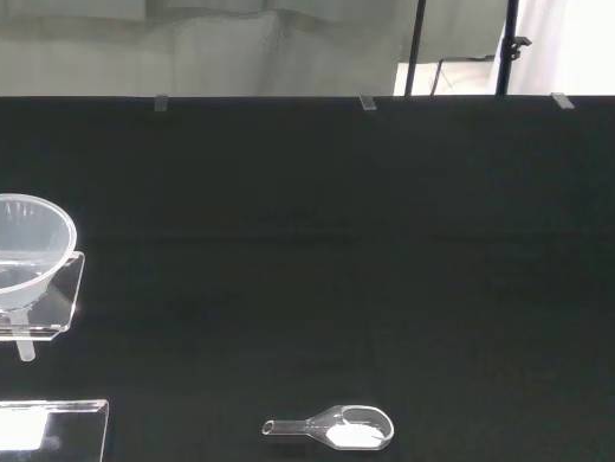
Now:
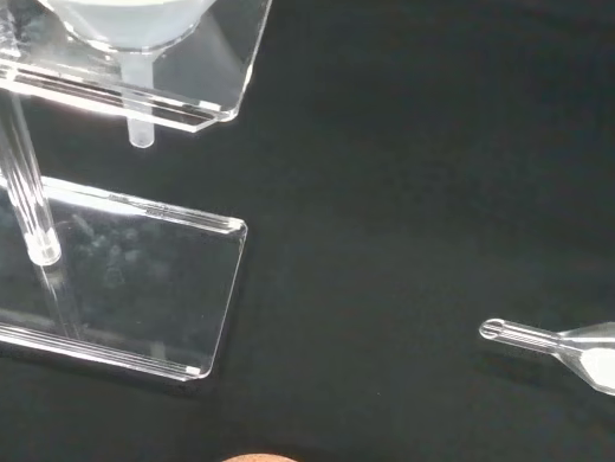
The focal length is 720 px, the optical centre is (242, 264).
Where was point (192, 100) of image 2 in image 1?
[47, 325]
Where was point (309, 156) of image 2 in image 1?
[144, 352]
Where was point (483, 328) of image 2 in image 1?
[263, 429]
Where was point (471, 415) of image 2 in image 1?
out of view
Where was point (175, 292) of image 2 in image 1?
[67, 453]
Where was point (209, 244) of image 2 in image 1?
[85, 419]
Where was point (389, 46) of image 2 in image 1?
[186, 275]
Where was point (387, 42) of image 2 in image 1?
[185, 272]
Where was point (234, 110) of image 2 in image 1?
[67, 325]
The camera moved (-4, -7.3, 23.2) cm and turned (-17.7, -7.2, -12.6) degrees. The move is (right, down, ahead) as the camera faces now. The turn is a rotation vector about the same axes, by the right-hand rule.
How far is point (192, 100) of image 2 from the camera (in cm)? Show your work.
Match in image 1: (47, 325)
Lens distortion: small
Without the rotation = (47, 325) rotated by (17.7, 7.2, 12.6) degrees = (153, 68)
Parallax in x = 153 - 192 = -39 px
Pixels from centre = 153 - 242 = -89 px
Depth = (focal length · move right - pixels from centre · move ahead) / parallax = (720 · (-4) - (-89) · 23.2) / (-39) = (-2880 - (-2064.8)) / (-39) = -815.2 / (-39) = 20.9 cm
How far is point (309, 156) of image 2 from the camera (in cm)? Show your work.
Match in image 1: (144, 352)
Lens distortion: small
Without the rotation = (144, 352) rotated by (17.7, 7.2, 12.6) degrees = (242, 116)
Parallax in x = 242 - 309 = -67 px
Pixels from centre = 242 - 242 = 0 px
Depth = (focal length · move right - pixels from centre · move ahead) / parallax = (720 · (-4) - 0 · 23.2) / (-67) = (-2880 - 0) / (-67) = -2880 / (-67) = 43.0 cm
